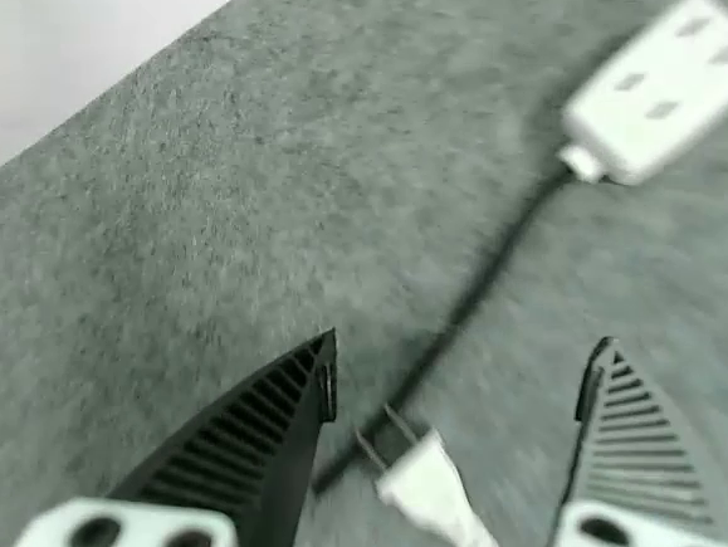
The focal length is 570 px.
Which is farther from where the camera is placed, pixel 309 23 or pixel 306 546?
pixel 309 23

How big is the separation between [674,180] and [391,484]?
120mm

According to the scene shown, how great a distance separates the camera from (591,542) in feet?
0.23

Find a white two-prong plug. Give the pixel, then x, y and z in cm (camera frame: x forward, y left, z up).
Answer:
(435,498), at (16.3, -2.0, -6.4)

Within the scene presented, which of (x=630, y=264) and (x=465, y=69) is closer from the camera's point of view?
(x=630, y=264)

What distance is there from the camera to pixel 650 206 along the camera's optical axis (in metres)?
0.16

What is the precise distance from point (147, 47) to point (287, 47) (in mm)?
63

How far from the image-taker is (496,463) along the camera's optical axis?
0.17 m

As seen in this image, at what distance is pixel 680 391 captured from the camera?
0.15 m

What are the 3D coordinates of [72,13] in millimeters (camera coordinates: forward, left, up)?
(207, 107, 95)

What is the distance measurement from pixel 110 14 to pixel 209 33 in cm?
3.7

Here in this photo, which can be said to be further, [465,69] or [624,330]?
[465,69]

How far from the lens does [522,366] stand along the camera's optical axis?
168 mm

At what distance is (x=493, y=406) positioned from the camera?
16.8 centimetres

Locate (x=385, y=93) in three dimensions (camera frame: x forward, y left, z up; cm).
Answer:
(19.7, -0.7, 6.2)

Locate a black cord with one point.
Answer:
[477, 289]

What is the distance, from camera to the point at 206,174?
8.47 inches

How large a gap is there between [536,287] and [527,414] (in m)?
0.04

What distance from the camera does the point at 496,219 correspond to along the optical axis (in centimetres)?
17.8
